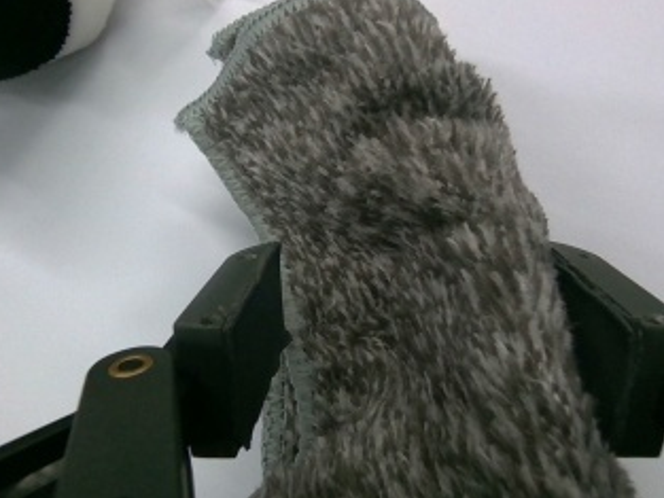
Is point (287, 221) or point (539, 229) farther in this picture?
point (287, 221)

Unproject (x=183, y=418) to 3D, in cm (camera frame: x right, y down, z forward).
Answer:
(-2.1, 2.4, 6.6)

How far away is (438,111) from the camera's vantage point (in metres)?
0.108

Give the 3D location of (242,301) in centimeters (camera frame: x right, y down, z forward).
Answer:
(-1.5, 0.9, 7.8)

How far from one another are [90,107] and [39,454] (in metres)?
0.175

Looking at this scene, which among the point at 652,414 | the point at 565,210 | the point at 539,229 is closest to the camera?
the point at 652,414

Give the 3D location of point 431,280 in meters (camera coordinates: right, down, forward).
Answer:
(0.019, 0.006, 0.088)

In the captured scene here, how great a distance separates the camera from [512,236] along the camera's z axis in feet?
0.281

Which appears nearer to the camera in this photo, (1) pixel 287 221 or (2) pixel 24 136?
(1) pixel 287 221

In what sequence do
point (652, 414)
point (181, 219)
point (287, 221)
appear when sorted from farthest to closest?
point (181, 219) → point (287, 221) → point (652, 414)

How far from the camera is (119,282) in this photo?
166mm

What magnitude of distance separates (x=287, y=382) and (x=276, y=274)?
25 millimetres

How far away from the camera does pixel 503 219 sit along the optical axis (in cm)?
8.8

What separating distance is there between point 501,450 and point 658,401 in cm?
2.6

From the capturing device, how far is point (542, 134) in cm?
15.5

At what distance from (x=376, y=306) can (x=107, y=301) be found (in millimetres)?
112

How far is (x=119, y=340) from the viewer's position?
158 millimetres

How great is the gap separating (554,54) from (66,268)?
197mm

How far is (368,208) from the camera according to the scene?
0.326 ft

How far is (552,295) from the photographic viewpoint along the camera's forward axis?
7.9 centimetres

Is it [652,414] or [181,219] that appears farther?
[181,219]

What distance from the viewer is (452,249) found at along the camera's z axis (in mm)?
88

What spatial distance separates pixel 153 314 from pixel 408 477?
0.369ft
